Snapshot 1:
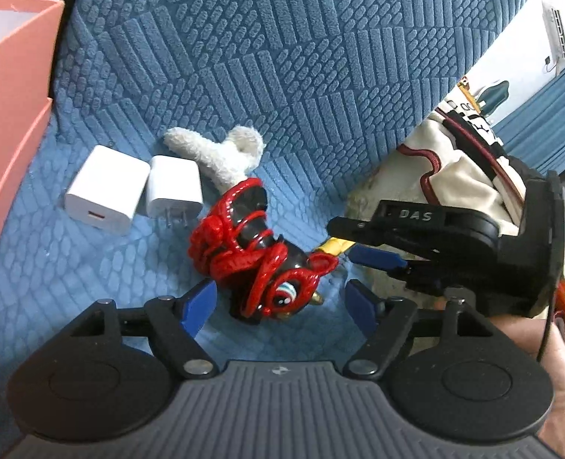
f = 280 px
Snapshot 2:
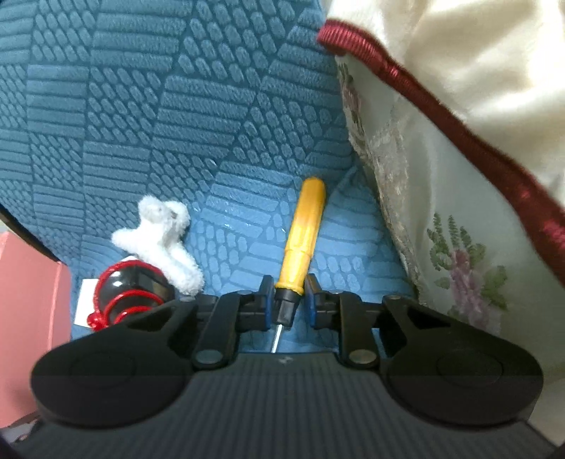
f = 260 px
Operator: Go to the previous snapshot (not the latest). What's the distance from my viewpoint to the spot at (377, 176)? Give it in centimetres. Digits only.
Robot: 33.5
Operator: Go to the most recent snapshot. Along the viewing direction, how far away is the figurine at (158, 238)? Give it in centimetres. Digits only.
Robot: 19.8
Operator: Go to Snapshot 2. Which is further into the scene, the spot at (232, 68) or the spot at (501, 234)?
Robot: spot at (232, 68)
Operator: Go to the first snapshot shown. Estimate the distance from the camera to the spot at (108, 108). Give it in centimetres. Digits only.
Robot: 18.2
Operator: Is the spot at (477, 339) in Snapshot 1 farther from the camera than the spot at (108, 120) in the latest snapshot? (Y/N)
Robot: N
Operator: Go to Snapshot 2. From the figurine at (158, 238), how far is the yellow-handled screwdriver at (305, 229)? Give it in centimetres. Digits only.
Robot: 12.2
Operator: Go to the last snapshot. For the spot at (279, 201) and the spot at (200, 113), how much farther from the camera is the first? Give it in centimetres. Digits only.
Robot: 5.9
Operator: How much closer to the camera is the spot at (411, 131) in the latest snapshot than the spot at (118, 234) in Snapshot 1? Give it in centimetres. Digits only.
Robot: 6.1
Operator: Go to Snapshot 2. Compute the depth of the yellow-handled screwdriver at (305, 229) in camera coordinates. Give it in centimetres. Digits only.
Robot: 17.2
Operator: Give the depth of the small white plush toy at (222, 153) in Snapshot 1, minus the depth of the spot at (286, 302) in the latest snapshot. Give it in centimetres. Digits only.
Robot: 8.7
